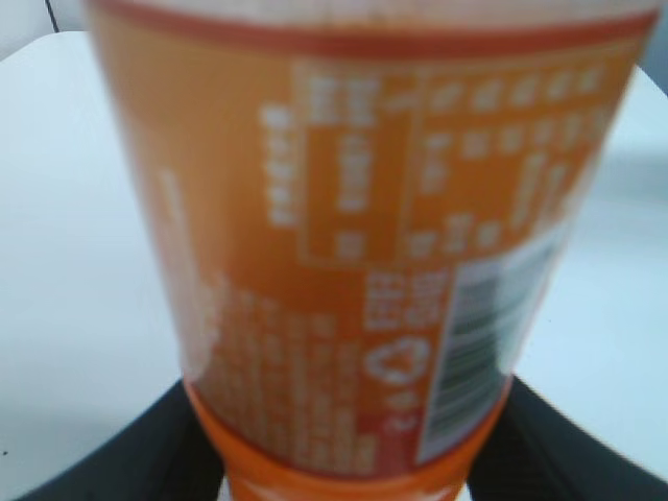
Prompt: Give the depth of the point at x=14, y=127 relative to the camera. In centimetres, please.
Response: 35.4 cm

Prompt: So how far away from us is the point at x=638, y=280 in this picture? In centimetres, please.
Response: 25.3 cm

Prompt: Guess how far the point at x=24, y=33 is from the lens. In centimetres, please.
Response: 45.5 cm

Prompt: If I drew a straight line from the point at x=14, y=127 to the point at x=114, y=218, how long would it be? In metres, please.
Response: 0.138 m

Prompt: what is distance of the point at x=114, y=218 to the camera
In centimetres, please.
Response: 28.2 cm

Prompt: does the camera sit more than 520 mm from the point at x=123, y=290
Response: No

